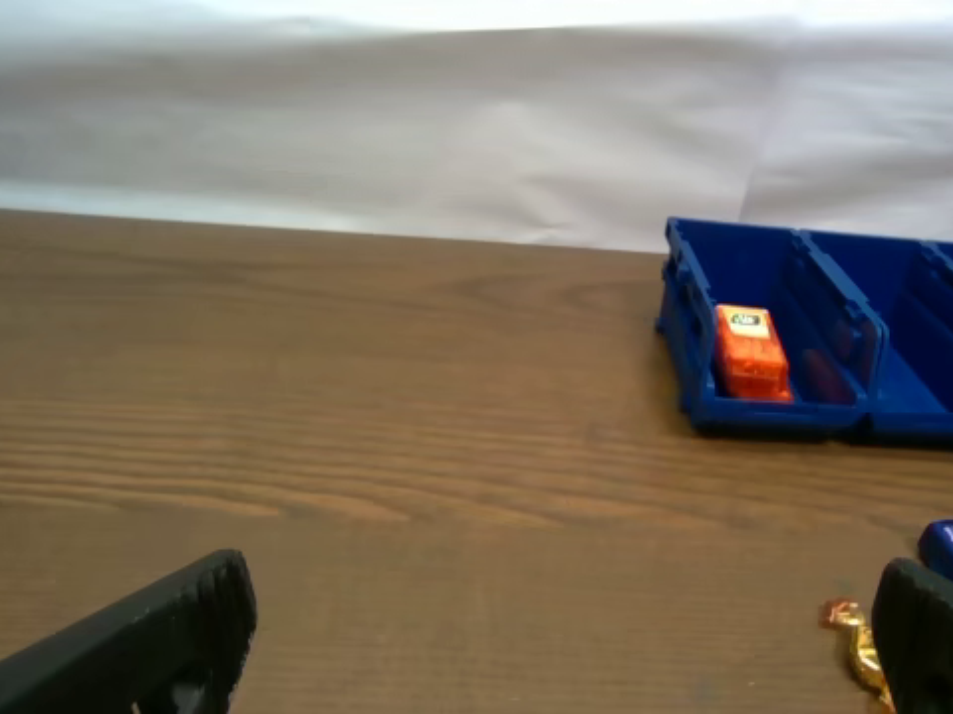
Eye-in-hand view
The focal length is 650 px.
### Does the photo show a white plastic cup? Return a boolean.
False

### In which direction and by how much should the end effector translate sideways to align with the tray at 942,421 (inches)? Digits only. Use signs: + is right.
8.5

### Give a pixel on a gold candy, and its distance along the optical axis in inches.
856,639, 10.9 inches

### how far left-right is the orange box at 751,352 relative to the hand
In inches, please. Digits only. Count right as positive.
4.1

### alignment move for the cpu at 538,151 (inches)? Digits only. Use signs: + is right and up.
Not visible

